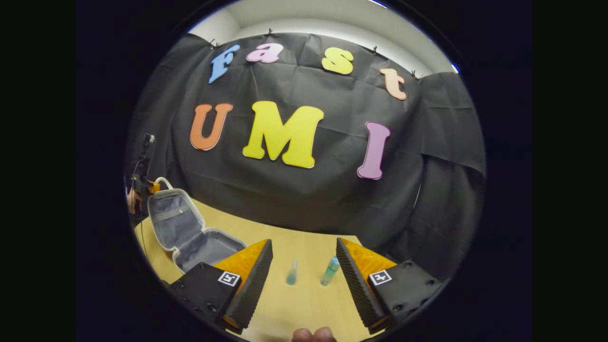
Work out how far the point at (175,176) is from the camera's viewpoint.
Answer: 61.6 centimeters or so.
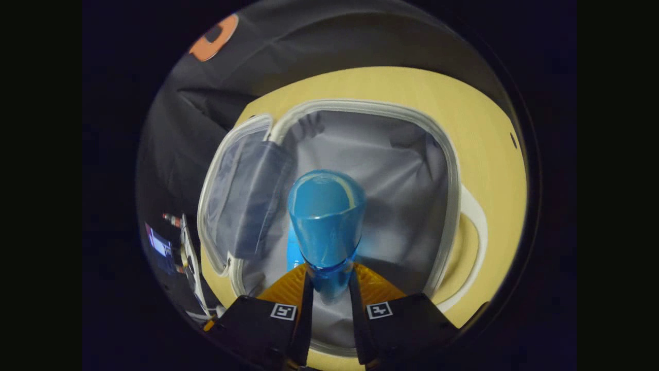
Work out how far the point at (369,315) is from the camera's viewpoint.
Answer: 6.3 centimeters or so.
